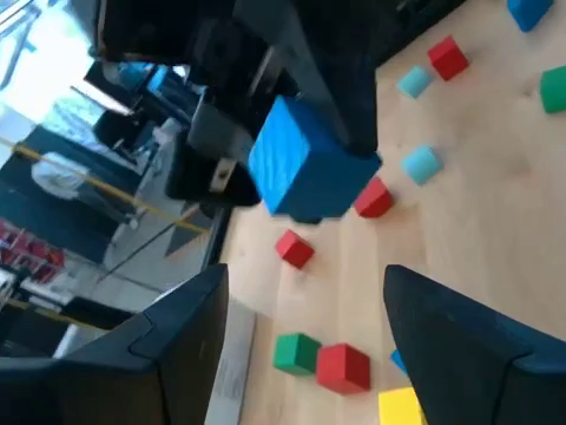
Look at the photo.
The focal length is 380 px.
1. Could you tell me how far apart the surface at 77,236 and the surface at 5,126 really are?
1.38 meters.
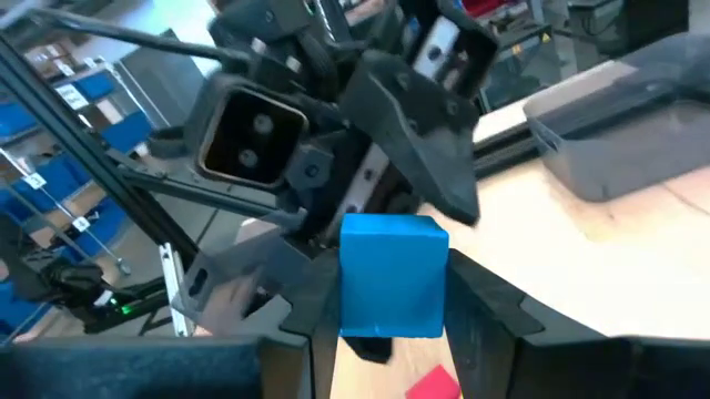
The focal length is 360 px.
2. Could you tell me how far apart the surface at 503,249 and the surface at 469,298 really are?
0.33 meters.
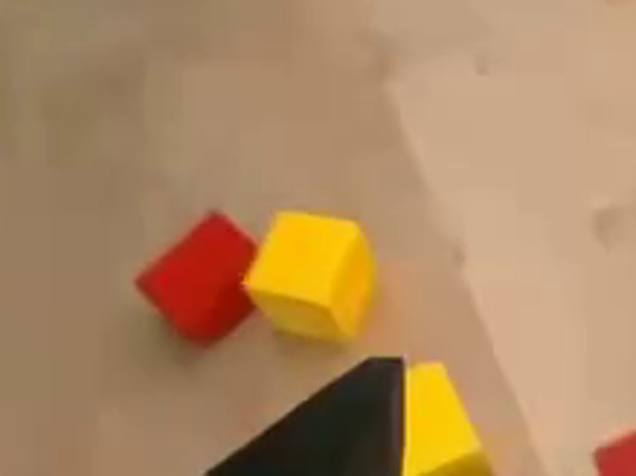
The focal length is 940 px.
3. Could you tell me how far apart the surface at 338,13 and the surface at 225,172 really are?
0.09 meters.
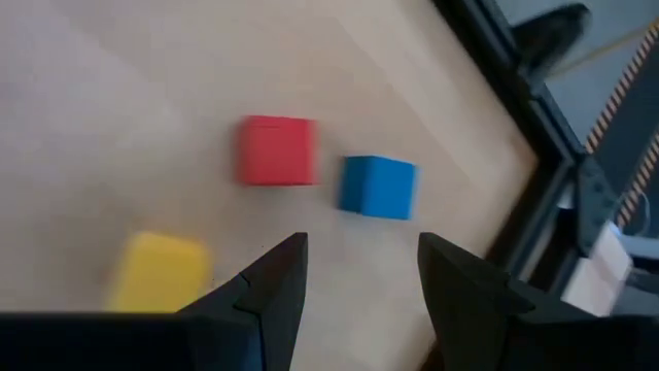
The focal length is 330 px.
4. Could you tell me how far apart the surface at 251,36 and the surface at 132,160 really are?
0.08 meters.
